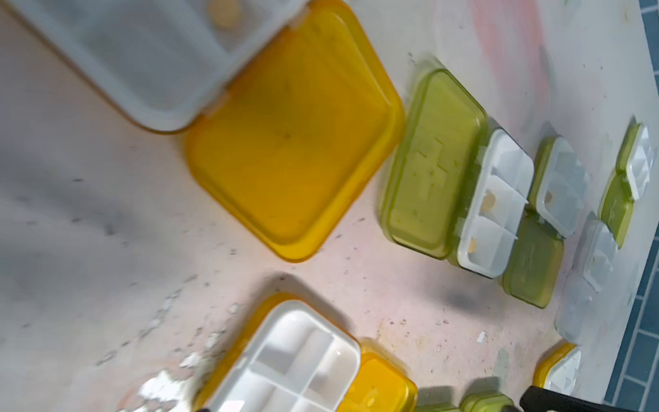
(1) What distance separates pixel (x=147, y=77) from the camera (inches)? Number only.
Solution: 4.7
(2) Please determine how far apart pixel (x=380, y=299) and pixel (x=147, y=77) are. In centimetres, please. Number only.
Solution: 15.4
